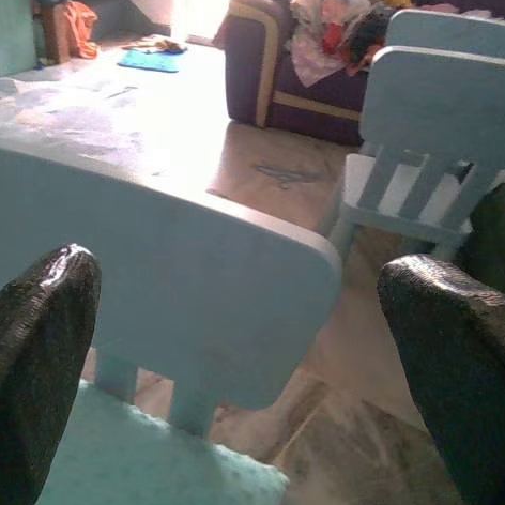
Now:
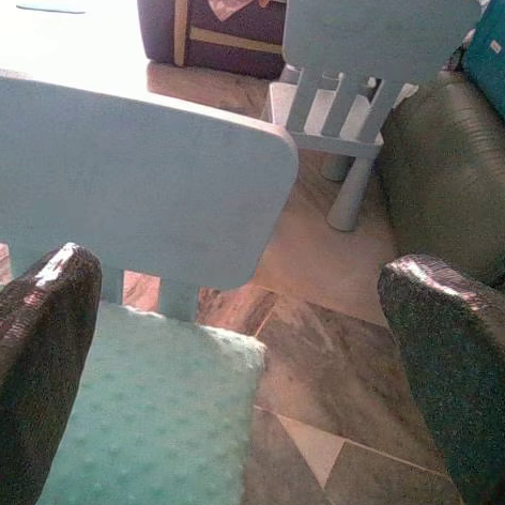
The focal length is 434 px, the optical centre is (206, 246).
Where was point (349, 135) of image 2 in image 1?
[430, 218]
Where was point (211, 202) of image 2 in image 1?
[233, 310]
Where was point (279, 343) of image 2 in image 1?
[324, 447]
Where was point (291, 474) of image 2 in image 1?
out of view
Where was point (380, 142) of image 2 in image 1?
[467, 230]
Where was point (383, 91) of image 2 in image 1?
[475, 175]
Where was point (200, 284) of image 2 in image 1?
[217, 395]
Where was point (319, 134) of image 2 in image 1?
[395, 214]
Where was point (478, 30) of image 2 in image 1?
out of view
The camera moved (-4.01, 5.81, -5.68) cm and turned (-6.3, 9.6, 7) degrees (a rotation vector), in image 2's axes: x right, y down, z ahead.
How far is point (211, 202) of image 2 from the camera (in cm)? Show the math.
Match in image 1: (233, 310)
Lens distortion: small
Without the rotation = (233, 310) rotated by (6.3, -9.6, -7) degrees = (165, 263)
Parallax in y = 263 - 202 = 61 px
Pixels from centre = 263 - 246 = 17 px
Depth = (focal length · move down - pixels from centre · move ahead) / parallax = (434 · 5.81 - 17 · (-5.68)) / 61 = (2521.54 - (-96.56)) / 61 = 2618.1 / 61 = 42.9 cm
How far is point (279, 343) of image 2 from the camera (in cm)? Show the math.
Match in image 1: (324, 447)
Lens distortion: small
Without the rotation = (324, 447) rotated by (6.3, -9.6, -7) degrees = (264, 376)
Parallax in y = 376 - 343 = 33 px
Pixels from centre = 376 - 246 = 130 px
Depth = (focal length · move down - pixels from centre · move ahead) / parallax = (434 · 5.81 - 130 · (-5.68)) / 33 = (2521.54 - (-738.4)) / 33 = 3259.94 / 33 = 98.8 cm
